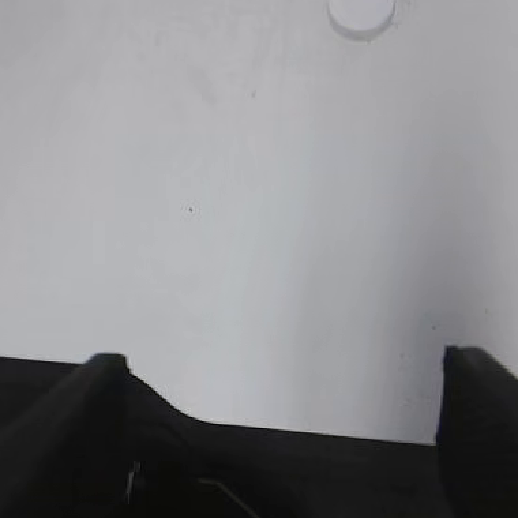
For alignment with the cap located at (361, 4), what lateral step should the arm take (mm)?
The TCP must translate sideways to align with the cap located at (361, 4), by 52 mm to the right.
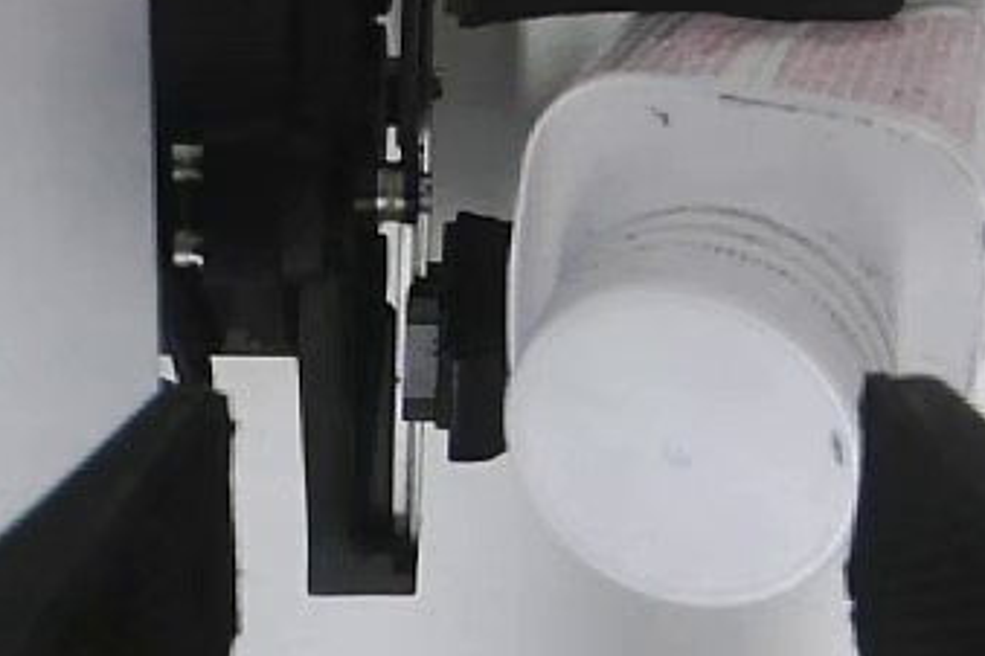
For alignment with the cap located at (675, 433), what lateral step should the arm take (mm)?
The TCP must translate sideways to align with the cap located at (675, 433), by 14 mm to the right.
